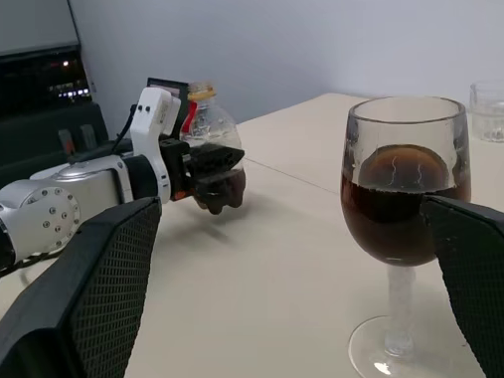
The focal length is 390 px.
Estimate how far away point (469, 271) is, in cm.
8.2
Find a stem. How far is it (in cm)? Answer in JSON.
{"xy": [400, 345], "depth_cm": 27.5}
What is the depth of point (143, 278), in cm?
8.8
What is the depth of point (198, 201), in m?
0.461
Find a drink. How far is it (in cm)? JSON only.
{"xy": [384, 221], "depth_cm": 20.6}
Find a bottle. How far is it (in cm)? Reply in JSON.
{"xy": [210, 124], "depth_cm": 44.0}
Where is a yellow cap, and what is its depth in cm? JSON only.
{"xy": [201, 92], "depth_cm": 43.5}
